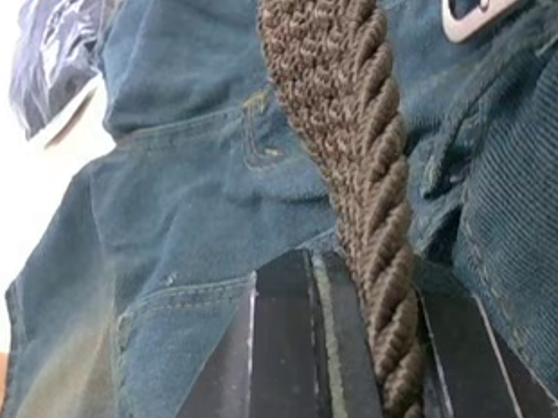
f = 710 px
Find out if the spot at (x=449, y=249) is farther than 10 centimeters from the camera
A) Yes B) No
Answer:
A) Yes
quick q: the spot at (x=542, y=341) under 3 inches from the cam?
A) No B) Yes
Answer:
A) No
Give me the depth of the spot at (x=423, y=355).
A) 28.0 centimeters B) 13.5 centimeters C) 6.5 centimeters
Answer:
C) 6.5 centimeters
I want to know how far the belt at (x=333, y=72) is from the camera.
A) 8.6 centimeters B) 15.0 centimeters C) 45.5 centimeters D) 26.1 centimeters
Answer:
A) 8.6 centimeters
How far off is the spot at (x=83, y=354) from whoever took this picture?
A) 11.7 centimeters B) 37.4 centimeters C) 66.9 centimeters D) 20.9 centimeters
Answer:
B) 37.4 centimeters
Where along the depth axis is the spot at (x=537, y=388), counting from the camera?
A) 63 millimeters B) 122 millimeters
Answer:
A) 63 millimeters
